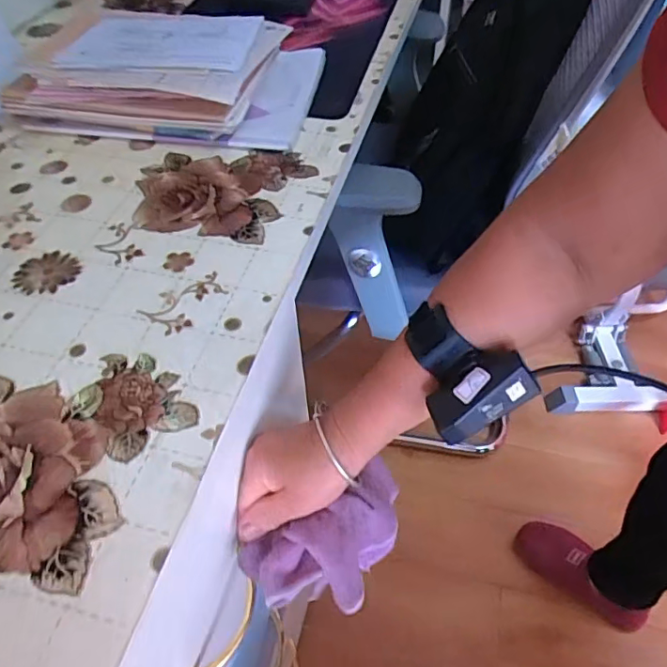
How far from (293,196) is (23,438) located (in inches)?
11.78

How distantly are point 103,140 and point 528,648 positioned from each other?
3.293 ft

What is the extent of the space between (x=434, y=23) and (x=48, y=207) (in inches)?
33.65

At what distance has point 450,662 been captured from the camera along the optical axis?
2.959 feet

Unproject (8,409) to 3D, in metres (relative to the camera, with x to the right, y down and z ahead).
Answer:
(-0.217, 0.051, 0.358)

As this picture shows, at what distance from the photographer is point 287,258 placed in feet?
1.464

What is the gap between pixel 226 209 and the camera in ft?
1.609

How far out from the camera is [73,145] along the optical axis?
55.5 cm

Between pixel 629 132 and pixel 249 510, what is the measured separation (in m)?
0.341

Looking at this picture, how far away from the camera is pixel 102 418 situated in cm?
35.2

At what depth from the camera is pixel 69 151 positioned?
54.7 cm

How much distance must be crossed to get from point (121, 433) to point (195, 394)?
0.172 feet

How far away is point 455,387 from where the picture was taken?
13.75 inches

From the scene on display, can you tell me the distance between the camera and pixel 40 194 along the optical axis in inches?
19.94

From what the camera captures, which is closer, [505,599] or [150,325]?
[150,325]

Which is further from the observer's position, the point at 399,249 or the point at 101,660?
the point at 399,249

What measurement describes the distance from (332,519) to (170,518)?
134 mm

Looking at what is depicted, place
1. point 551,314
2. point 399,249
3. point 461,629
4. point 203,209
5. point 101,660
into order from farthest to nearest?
point 461,629 → point 399,249 → point 203,209 → point 551,314 → point 101,660

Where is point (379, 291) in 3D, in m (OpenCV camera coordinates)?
(0.068, -0.063, 0.792)

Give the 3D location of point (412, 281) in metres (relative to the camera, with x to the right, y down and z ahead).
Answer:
(0.124, -0.081, 0.823)

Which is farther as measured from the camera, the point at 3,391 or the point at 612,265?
the point at 3,391

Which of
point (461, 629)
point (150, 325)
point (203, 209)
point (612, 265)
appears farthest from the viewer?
point (461, 629)

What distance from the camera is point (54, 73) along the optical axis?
529 mm
